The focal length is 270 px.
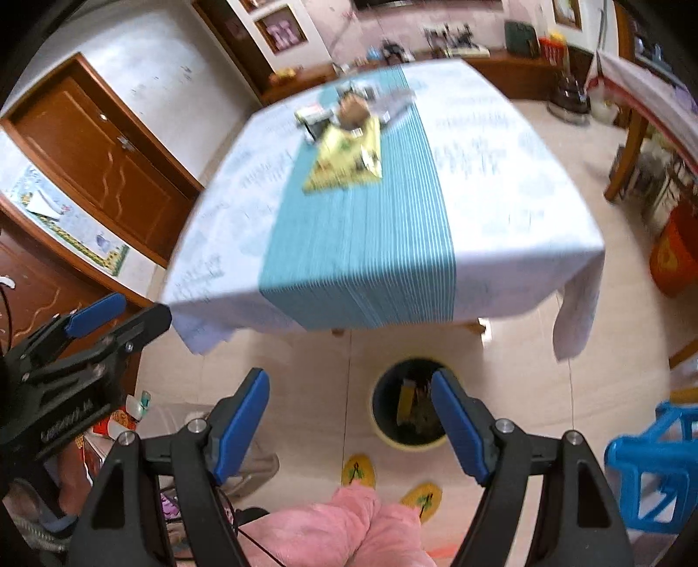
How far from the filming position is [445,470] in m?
0.65

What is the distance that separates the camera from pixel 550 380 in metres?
0.64

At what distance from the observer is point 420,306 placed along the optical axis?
1.015 ft

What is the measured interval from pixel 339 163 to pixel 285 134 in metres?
0.26

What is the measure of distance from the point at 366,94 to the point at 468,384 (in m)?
0.82

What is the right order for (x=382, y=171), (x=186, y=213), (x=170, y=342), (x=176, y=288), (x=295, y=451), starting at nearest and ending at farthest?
(x=382, y=171) → (x=176, y=288) → (x=295, y=451) → (x=170, y=342) → (x=186, y=213)

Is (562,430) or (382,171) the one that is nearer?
(382,171)

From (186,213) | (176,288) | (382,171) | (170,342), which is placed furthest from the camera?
(186,213)

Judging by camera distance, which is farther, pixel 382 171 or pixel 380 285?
pixel 382 171

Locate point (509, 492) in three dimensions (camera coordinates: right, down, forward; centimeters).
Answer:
(4.0, 4.8, 4.4)

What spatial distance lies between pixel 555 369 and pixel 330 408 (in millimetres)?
768

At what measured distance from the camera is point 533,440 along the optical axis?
62 mm

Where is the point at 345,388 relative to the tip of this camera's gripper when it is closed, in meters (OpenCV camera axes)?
(-0.017, 0.264, 0.745)

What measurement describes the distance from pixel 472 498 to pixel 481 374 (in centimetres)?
40.3

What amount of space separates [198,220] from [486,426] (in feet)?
1.80

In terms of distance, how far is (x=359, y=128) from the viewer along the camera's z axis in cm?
38.1

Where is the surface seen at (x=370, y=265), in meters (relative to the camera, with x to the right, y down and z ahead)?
(0.021, -0.035, 0.266)

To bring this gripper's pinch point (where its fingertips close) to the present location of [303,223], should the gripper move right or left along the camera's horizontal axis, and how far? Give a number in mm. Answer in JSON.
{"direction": "left", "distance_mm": 60}

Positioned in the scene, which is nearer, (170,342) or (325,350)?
(325,350)

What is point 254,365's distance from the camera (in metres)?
1.04

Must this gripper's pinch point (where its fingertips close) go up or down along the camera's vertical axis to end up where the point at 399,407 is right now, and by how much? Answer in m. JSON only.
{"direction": "down", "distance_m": 0.275}

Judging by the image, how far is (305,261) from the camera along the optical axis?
0.30m

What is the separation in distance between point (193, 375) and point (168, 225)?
1465 mm

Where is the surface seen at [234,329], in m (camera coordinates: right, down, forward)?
(-0.216, 0.053, 0.465)

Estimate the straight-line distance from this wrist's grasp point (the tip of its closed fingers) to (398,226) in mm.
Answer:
193

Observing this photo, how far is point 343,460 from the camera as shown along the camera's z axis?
76.9 cm

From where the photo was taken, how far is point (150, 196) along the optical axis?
1645mm
